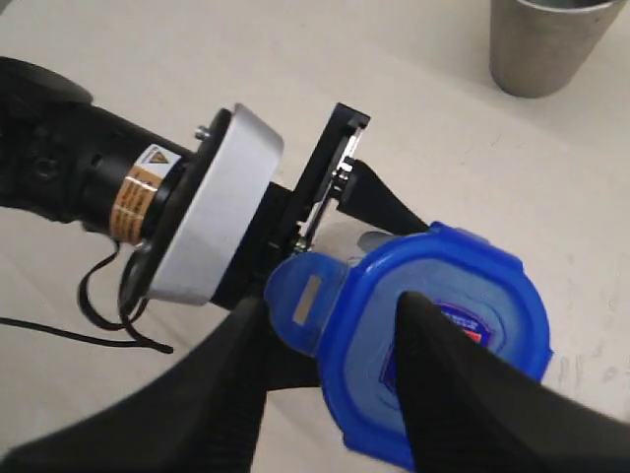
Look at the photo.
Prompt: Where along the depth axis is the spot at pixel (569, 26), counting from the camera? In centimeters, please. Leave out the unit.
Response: 26.2

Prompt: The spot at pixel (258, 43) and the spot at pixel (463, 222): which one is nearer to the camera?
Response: spot at pixel (463, 222)

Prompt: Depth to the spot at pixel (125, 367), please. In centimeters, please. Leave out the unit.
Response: 38.2

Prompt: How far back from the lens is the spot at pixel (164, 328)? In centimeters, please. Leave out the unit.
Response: 38.1

